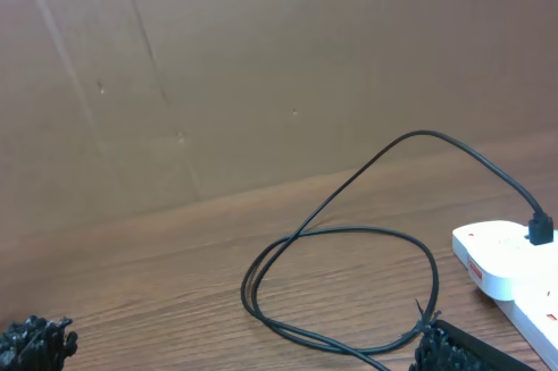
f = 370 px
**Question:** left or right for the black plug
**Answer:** Right.

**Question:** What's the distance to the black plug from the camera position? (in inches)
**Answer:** Approximately 10 inches.

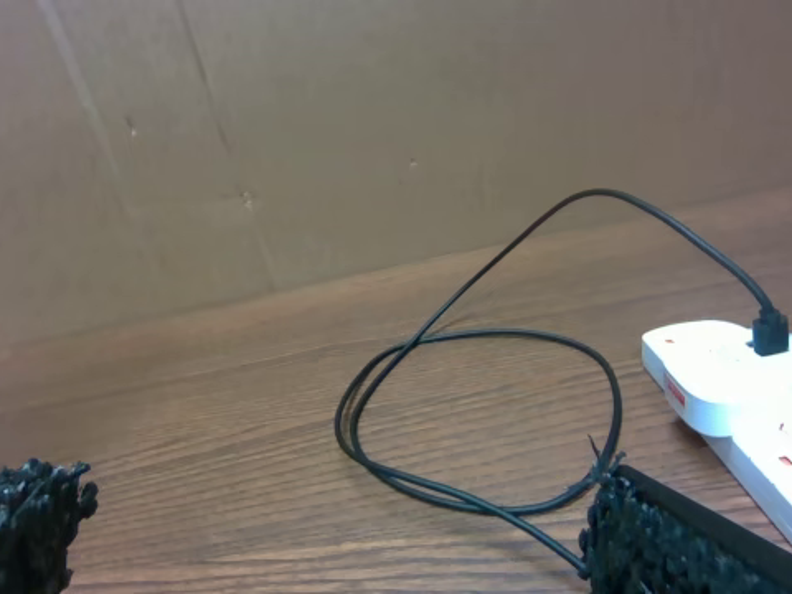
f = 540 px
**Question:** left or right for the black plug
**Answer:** Right.

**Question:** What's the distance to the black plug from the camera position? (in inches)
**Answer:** Approximately 10 inches.

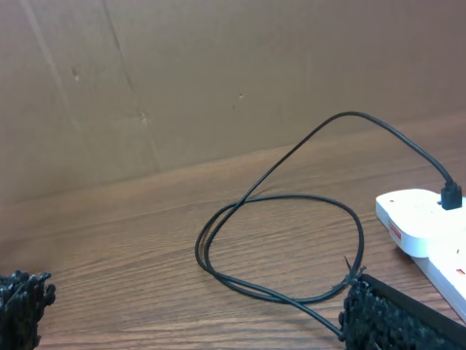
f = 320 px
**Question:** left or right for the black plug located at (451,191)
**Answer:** Right.

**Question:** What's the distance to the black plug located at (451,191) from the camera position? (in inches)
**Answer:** Approximately 10 inches.

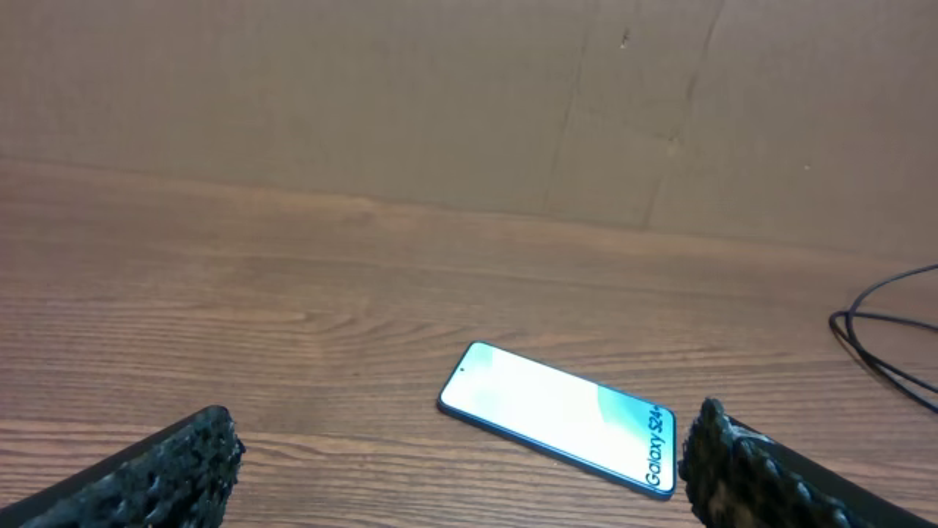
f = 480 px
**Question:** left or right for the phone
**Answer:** Right.

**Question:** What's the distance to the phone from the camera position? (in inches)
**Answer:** Approximately 13 inches.

